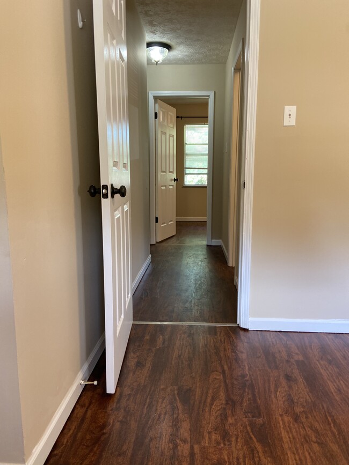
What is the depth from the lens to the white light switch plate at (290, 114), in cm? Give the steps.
Edges: (290, 105), (289, 126)
Physical size parallel to the image plane ≈ 12.6 cm
Size in pixels = √((290 − 289)² + (126 − 105)²) = 21 px
Focal length ≈ 340 px
Distance = focal length × physical size ÷ size in pixels = 340 × 12.6 ÷ 21 = 204.0 cm
